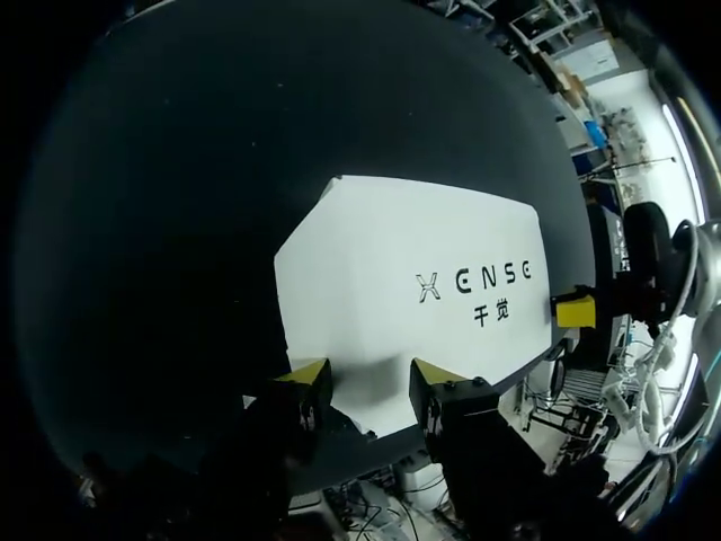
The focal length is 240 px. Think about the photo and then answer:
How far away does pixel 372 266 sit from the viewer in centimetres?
11.2

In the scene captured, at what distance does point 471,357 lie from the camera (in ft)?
0.455

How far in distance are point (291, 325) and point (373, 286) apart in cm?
5.2

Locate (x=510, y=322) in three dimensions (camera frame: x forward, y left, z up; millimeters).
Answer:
(161, -110, -35)

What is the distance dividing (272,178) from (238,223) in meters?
0.036

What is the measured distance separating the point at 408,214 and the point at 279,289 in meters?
0.084

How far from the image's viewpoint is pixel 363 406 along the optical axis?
0.366 ft

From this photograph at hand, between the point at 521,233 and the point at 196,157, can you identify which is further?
the point at 521,233

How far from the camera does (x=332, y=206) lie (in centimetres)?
11.2

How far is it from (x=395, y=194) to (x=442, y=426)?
11.0cm

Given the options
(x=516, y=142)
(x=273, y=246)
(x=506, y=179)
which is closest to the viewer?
(x=273, y=246)

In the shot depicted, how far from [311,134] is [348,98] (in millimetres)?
55

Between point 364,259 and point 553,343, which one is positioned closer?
point 364,259

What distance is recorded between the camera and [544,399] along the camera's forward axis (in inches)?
45.86

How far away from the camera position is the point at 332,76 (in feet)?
0.497

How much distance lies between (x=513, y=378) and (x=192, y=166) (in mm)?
364

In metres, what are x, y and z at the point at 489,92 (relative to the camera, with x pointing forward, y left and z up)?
(0.250, -0.186, 0.290)

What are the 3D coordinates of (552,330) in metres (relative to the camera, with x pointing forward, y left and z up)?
(0.275, -0.275, -0.079)

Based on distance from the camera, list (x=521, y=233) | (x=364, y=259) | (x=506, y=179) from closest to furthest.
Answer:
1. (x=364, y=259)
2. (x=521, y=233)
3. (x=506, y=179)

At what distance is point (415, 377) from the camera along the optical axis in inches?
3.93

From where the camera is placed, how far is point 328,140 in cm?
15.0

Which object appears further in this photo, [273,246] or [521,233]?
[521,233]

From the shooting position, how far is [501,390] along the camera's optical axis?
0.218m
